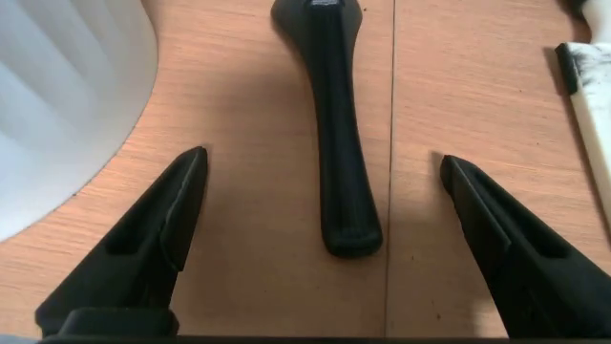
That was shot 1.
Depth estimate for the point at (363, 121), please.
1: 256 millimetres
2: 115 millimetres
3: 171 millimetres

3

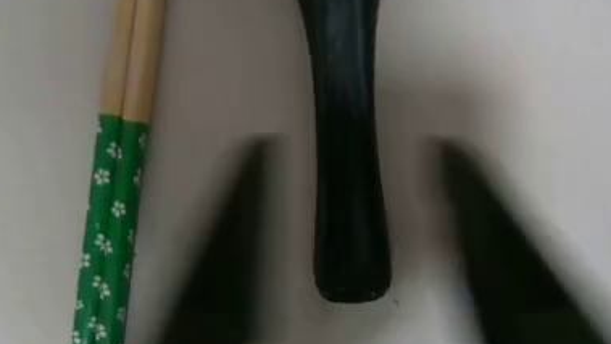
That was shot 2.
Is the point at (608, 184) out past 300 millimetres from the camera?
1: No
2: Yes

1

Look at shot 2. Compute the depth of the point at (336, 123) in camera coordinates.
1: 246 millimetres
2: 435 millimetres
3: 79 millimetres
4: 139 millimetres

4

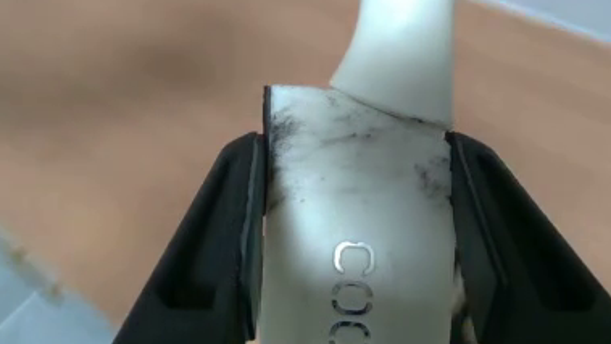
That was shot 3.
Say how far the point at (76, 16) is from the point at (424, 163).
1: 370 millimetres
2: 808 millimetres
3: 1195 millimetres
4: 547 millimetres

2

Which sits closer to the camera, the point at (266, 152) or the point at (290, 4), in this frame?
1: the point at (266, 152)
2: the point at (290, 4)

1

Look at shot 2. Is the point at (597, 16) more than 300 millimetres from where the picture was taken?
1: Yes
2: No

2

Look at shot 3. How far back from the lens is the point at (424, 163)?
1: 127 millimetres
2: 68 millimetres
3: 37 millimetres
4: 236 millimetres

1

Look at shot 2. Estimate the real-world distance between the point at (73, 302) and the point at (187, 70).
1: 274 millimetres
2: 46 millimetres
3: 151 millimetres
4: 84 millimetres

4

